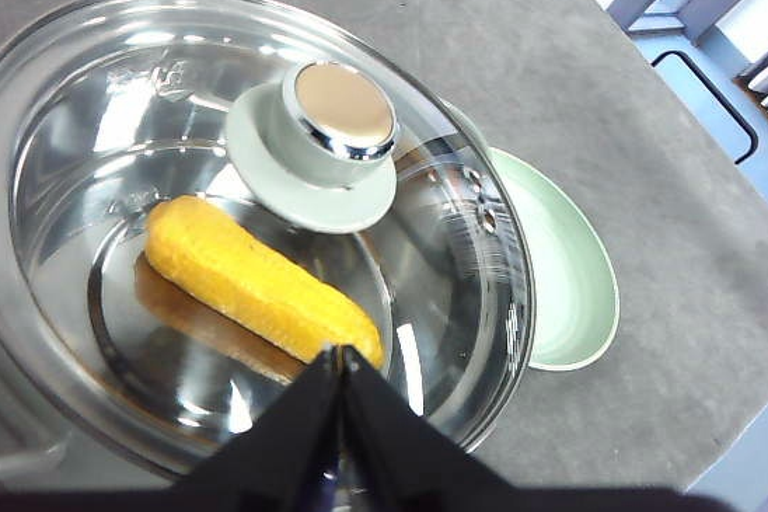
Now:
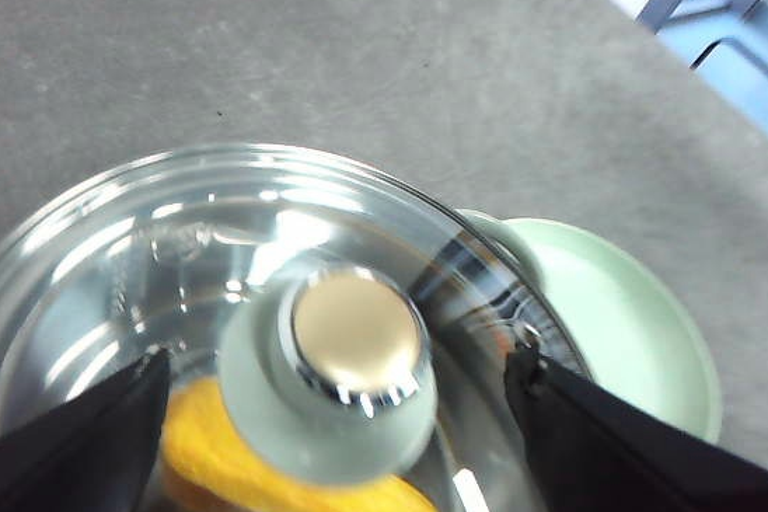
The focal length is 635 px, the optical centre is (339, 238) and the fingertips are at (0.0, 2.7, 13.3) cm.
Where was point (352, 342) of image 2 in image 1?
[341, 112]
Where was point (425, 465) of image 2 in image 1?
[365, 295]
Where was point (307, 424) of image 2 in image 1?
[293, 177]
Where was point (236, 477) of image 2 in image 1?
[210, 269]
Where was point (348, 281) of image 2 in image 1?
[341, 70]
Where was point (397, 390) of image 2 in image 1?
[372, 150]
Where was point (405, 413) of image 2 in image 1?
[370, 184]
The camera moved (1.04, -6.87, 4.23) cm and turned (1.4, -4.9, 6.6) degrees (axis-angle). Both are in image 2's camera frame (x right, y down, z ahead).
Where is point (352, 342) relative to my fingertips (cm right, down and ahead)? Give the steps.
Same point in image 1: (341, 112)
Lens distortion: small
Without the rotation = (341, 112) rotated by (-1.4, 4.9, -6.6) degrees = (382, 125)
Parallax in y = 125 - 342 = -217 px
Pixels from centre = 125 - 238 = -113 px
Depth = (focal length × move down - pixels from centre × move ahead) / parallax = (635 × (-6.87) - (-113) × 4.23) / (-217) = (-4362.45 - (-477.99)) / (-217) = -3884.46 / (-217) = 17.9 cm
Right of the camera = (x - centre x) × depth / focal length = (352 - 339) × 17.9 / 635 = 0.4 cm
Down from the camera = (y - centre y) × depth / focal length = (342 - 238) × 17.9 / 635 = 2.9 cm
From the fingertips = (right, down, depth) - fingertips = (0.4, 2.9, 17.9) - (0.0, 2.7, 13.3) = (0.4, 0.2, 4.6) cm
Between the fingers? no
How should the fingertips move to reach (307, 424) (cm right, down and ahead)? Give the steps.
Same point in image 1: (293, 177)
Lens distortion: small
Without the rotation = (293, 177) rotated by (-1.4, 4.9, -6.6) degrees = (342, 195)
Parallax in y = 195 - 424 = -229 px
Pixels from centre = 195 - 238 = -43 px
Depth = (focal length × move down - pixels from centre × move ahead) / parallax = (635 × (-6.87) - (-43) × 4.23) / (-229) = (-4362.45 - (-181.89)) / (-229) = -4180.56 / (-229) = 18.3 cm
Right of the camera = (x - centre x) × depth / focal length = (307 - 339) × 18.3 / 635 = -0.9 cm
Down from the camera = (y - centre y) × depth / focal length = (424 - 238) × 18.3 / 635 = 5.4 cm
From the fingertips = (right, down, depth) - fingertips = (-0.9, 5.4, 18.3) - (0.0, 2.7, 13.3) = (-0.9, 2.7, 5.0) cm
Between the fingers? no
